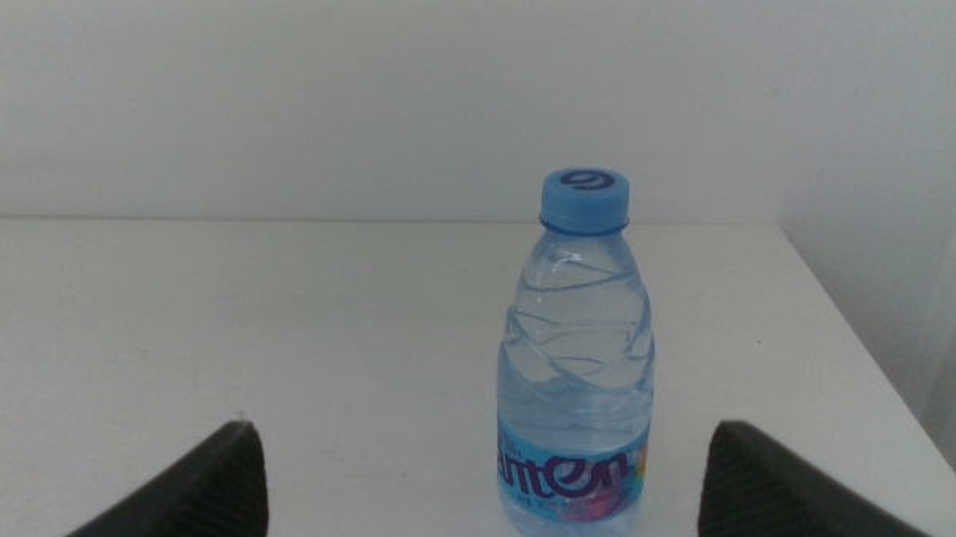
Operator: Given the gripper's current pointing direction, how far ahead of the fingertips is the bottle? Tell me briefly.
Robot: 137 millimetres more.
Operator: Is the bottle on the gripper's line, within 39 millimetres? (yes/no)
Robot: No.
